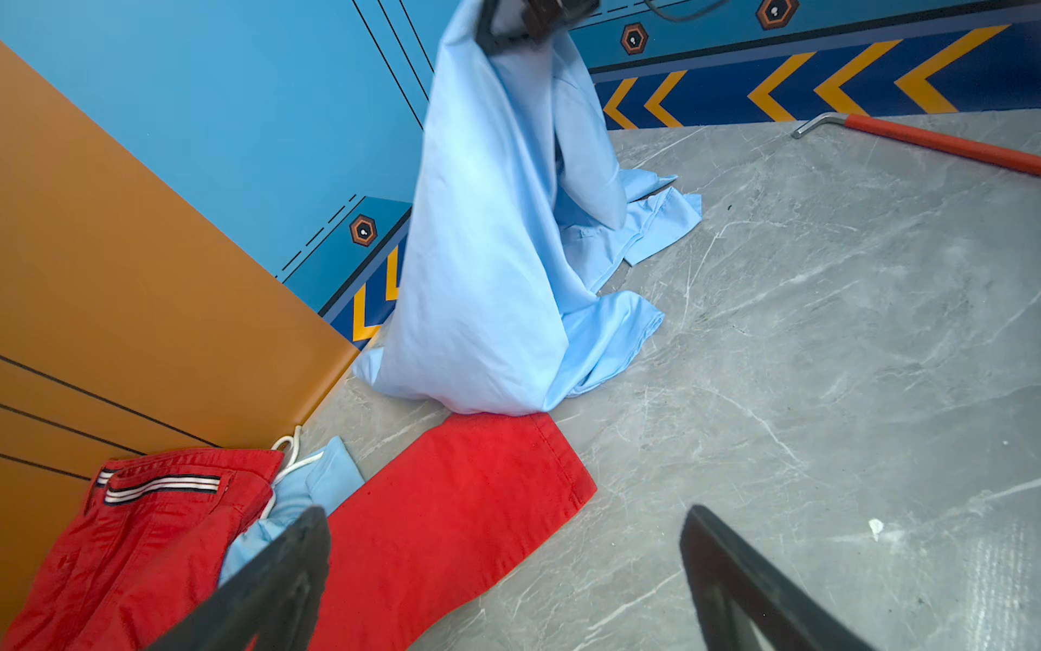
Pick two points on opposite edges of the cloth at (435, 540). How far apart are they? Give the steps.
Physical size: about 15.0 cm
Endpoints: (379, 473), (480, 593)
Apparent size = sqrt((480 - 379)^2 + (593 - 473)^2) = 157 px
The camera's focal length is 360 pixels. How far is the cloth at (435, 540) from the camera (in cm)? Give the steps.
Distance from the camera = focal length * physical size / apparent size = 360 * 15.0 / 157 = 34.4 cm
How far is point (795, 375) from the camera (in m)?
0.33
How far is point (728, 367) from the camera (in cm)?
35.4
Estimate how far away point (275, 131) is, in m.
0.46
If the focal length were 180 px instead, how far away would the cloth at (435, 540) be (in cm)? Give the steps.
Distance from the camera = focal length * physical size / apparent size = 180 * 15.0 / 157 = 17.2 cm
